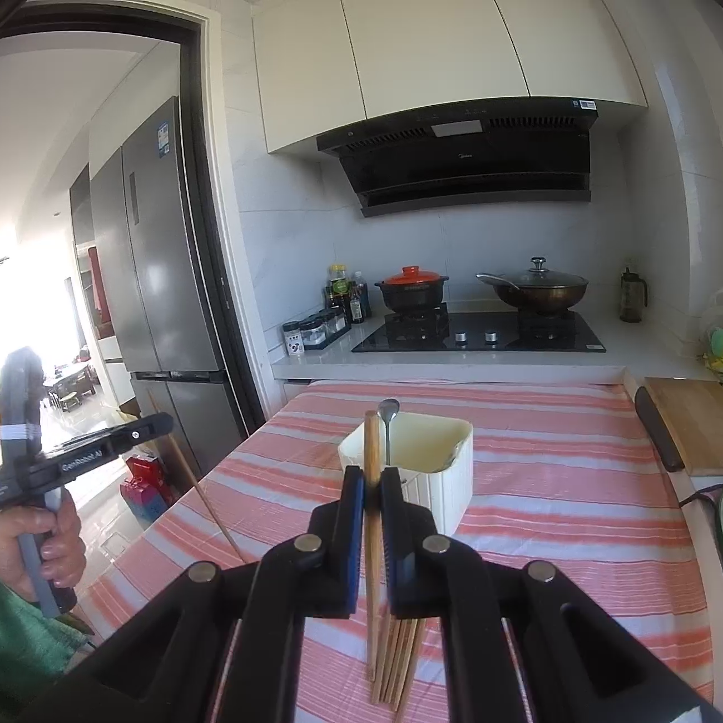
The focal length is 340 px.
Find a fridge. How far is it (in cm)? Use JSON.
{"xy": [160, 262], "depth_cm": 101.8}
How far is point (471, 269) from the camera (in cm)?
125.6
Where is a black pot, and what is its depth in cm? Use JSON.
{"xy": [417, 295], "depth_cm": 105.4}
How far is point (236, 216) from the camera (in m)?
0.87
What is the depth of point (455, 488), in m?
0.40
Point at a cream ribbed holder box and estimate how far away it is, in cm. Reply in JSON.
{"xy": [432, 450], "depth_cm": 49.0}
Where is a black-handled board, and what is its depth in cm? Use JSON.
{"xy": [648, 415], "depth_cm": 49.1}
